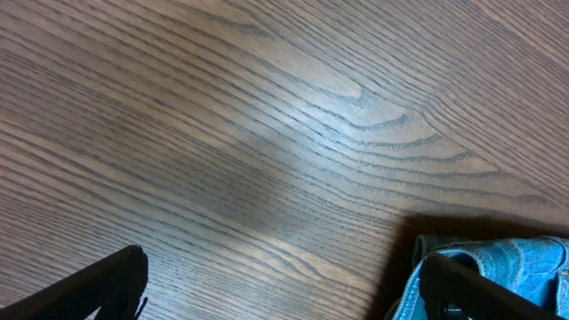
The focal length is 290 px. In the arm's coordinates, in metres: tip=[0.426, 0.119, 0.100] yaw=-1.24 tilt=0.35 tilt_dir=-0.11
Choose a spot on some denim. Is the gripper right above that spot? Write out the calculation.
Denim: pixel (524, 263)
Going straight down, the gripper lands at: (260, 188)
Gap right in the picture ≈ 0.179 m
Gap up in the picture ≈ -0.050 m
Picture right, in the arm's axes = (cos(yaw), sin(yaw)) = (cos(-1.24), sin(-1.24)) = (0.325, -0.946)
Picture up, in the arm's axes = (-sin(yaw), cos(yaw)) = (0.946, 0.325)
Move = gap right * picture right + gap up * picture up = 0.179 * (0.325, -0.946) + (-0.050) * (0.946, 0.325) = (0.011, -0.186) m
Goal = tip + move = (0.426, 0.119) + (0.011, -0.186) = (0.437, -0.067) m
Distance to move = sqrt(0.011^2 + (-0.186)^2) = 0.186 m
Lined up (within 0.02 m)? 0.186 >= 0.02, so no
